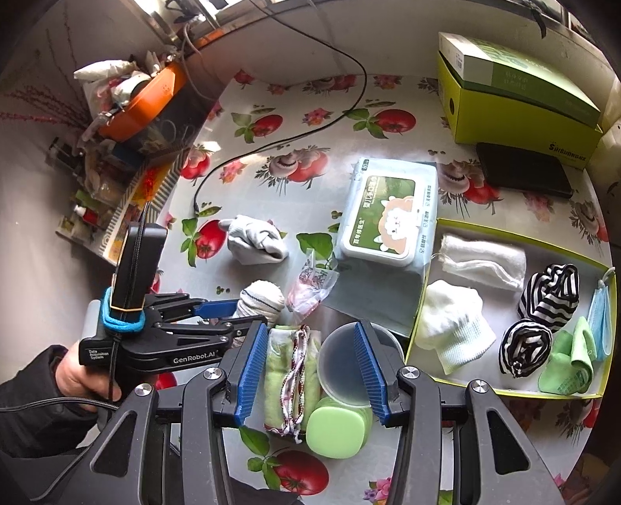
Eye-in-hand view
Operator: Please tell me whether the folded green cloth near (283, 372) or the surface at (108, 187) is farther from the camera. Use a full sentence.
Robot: From the camera's viewpoint, the farther of the folded green cloth near (283, 372) and the surface at (108, 187) is the surface at (108, 187).
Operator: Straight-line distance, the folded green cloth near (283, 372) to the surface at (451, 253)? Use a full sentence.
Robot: Taking depth into account, the folded green cloth near (283, 372) and the surface at (451, 253) are 8.1 in apart.
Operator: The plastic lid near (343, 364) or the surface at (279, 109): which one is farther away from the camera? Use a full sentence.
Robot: When the plastic lid near (343, 364) and the surface at (279, 109) are compared by camera distance, the farther is the surface at (279, 109).
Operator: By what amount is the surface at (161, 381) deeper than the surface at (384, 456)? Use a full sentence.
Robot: The distance from the camera to the surface at (161, 381) exceeds that to the surface at (384, 456) by 4.9 in.
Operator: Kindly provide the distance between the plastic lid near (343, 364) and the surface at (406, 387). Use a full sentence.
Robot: The distance of the plastic lid near (343, 364) from the surface at (406, 387) is about 4.5 in.
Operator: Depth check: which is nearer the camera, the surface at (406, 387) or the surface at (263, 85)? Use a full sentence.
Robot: In the depth comparison of the surface at (406, 387) and the surface at (263, 85), the closer one is the surface at (406, 387).
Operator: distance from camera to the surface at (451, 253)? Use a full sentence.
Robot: The z-distance from the camera to the surface at (451, 253) is 8.2 in.
